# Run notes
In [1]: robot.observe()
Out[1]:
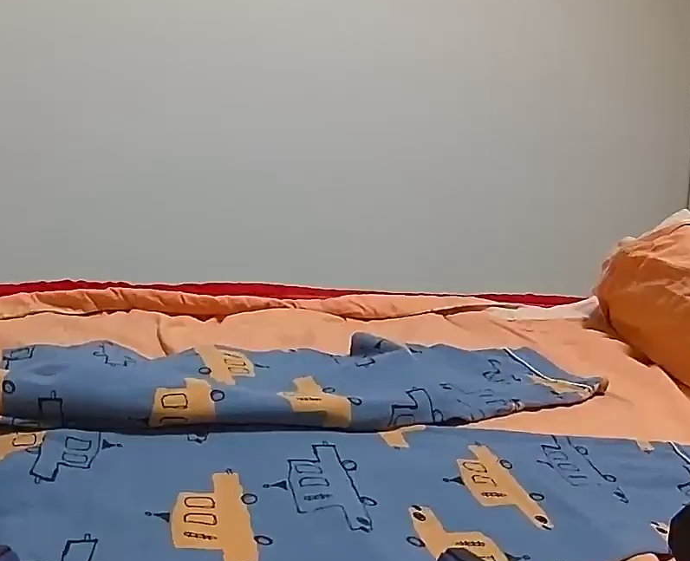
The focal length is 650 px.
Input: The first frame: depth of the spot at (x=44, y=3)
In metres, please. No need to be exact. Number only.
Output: 1.4
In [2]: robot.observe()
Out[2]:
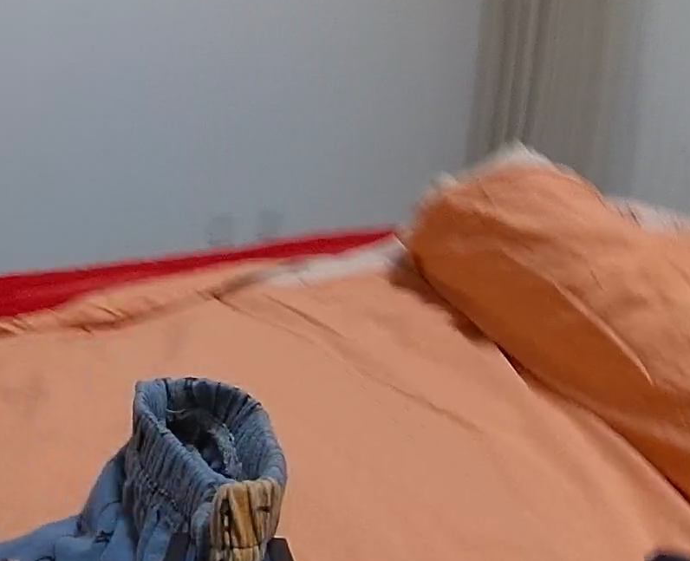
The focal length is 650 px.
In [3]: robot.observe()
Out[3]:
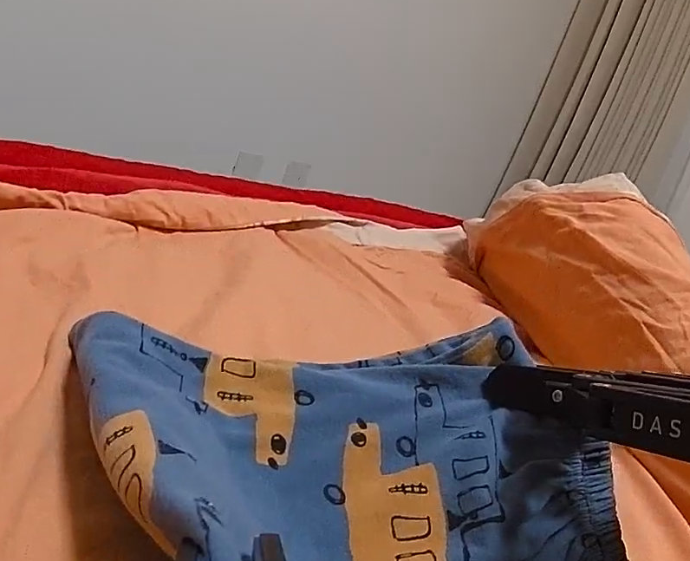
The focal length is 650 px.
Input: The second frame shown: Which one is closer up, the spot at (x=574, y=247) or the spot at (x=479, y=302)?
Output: spot at (x=574, y=247)
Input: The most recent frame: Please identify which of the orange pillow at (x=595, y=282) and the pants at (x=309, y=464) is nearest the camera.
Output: pants
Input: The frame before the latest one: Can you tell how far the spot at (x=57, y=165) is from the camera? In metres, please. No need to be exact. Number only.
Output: 1.4
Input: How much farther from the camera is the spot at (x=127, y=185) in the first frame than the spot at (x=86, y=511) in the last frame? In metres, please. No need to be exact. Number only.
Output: 1.3
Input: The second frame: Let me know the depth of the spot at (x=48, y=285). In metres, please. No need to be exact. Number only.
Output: 0.6
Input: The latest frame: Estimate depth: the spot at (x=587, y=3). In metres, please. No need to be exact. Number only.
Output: 2.2
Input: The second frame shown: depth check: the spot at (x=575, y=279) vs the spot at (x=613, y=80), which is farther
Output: spot at (x=613, y=80)
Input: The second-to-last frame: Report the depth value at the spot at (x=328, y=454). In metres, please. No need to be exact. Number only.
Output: 0.4
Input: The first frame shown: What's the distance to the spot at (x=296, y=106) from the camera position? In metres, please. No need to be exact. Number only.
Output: 1.7
